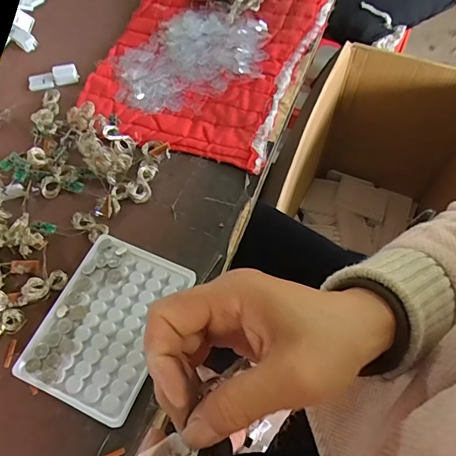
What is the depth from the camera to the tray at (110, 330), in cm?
34.0
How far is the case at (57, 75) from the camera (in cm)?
47.9
